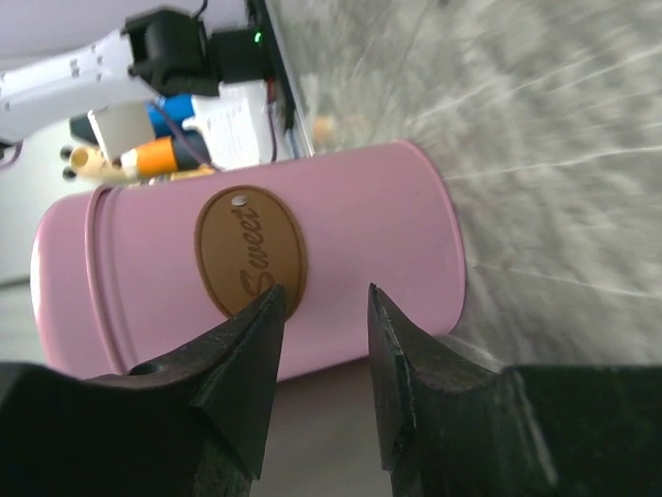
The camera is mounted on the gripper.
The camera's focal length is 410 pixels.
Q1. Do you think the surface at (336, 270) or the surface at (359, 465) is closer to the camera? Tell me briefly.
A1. The surface at (336, 270) is closer.

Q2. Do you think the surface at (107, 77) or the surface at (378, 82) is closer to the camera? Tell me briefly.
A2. The surface at (378, 82) is closer.

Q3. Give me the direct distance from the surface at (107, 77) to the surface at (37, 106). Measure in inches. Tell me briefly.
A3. About 3.5 in apart.

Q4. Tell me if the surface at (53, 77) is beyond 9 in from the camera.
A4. Yes

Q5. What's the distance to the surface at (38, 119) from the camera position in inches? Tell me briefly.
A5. It's 18.2 in away.

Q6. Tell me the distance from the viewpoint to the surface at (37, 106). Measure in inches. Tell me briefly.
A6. Maybe 17.6 in.

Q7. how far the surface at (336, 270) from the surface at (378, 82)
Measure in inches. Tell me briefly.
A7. My estimate is 4.5 in.

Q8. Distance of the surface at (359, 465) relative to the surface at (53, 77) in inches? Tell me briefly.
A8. It comes to 19.6 in.

